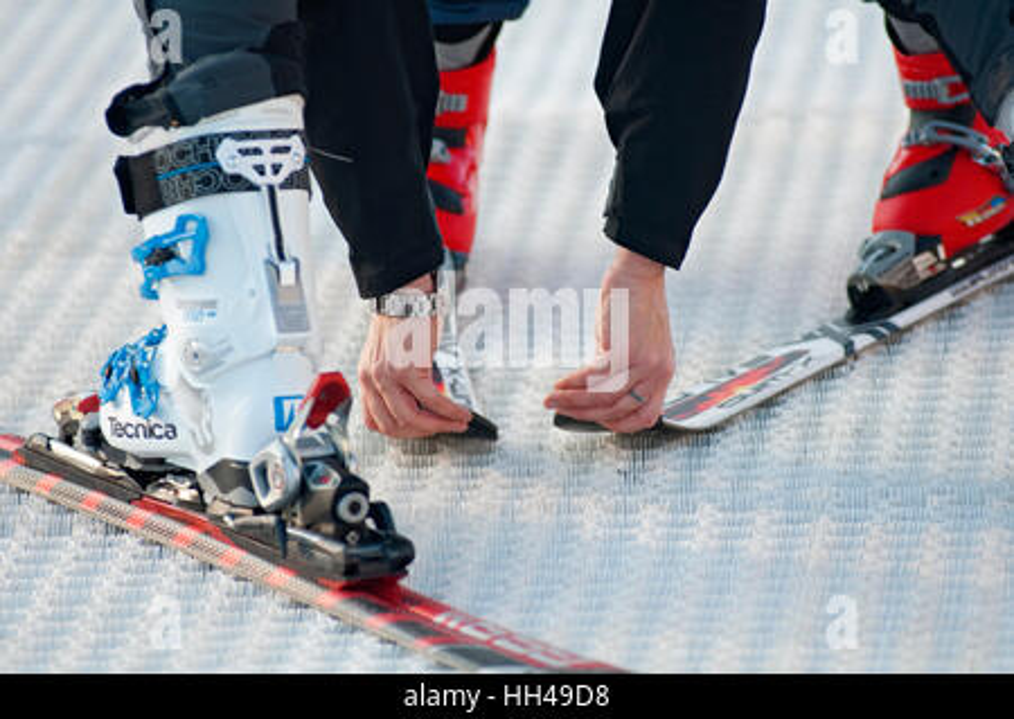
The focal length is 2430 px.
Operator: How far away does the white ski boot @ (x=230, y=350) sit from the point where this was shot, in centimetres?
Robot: 195.0 cm
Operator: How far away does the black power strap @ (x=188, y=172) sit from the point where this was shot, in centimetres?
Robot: 194.6 cm
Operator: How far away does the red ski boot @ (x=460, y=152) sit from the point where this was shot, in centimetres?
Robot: 259.2 cm
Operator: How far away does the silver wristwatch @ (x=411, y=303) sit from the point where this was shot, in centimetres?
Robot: 215.3 cm
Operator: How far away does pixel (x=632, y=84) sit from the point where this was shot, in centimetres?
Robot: 213.1 cm
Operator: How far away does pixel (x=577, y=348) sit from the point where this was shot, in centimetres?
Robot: 246.8 cm
